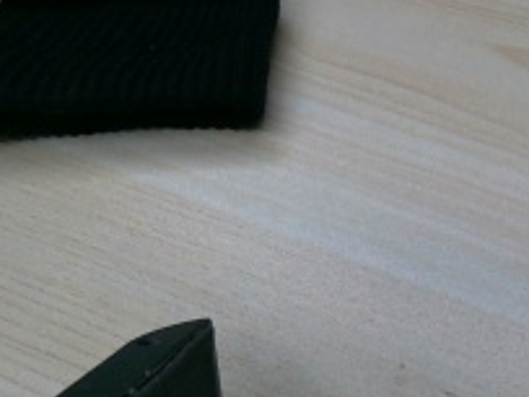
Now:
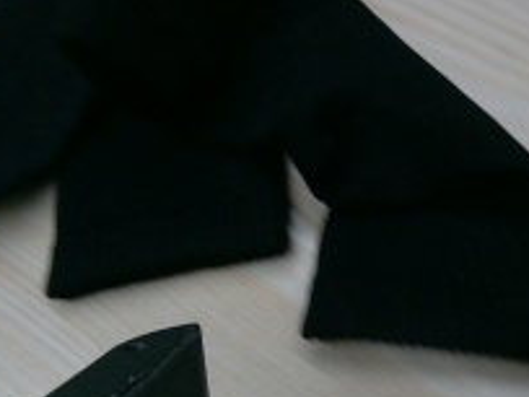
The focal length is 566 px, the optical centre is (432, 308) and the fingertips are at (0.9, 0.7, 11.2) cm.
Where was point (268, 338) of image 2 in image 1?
out of view
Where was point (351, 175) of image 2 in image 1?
out of view
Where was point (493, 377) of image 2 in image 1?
[200, 151]
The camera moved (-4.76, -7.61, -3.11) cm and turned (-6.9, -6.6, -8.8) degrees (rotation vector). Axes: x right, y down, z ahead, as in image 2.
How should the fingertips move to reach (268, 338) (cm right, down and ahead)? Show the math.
Match in image 1: out of view, so can't triangulate
Estimated depth ≈ 16.5 cm
Right of the camera = (x − centre x) × depth ÷ focal length = (268 − 432) × 16.5 ÷ 566 = -4.8 cm
Down from the camera = (y − centre y) × depth ÷ focal length = (338 − 308) × 16.5 ÷ 566 = 0.9 cm
From the fingertips = (right, down, depth) − fingertips = (-4.8, 0.9, 16.5) − (0.9, 0.7, 11.2) = (-5.7, 0.2, 5.3) cm
Between the fingers? no
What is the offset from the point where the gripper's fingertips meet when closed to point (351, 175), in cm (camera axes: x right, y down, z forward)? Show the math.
Match in image 1: out of view, so can't triangulate
Estimated depth ≈ 17.9 cm
Right of the camera = (x − centre x) × depth ÷ focal length = (351 − 432) × 17.9 ÷ 566 = -2.6 cm
Down from the camera = (y − centre y) × depth ÷ focal length = (175 − 308) × 17.9 ÷ 566 = -4.2 cm
From the fingertips = (right, down, depth) − fingertips = (-2.6, -4.2, 17.9) − (0.9, 0.7, 11.2) = (-3.5, -4.9, 6.7) cm
Between the fingers? no
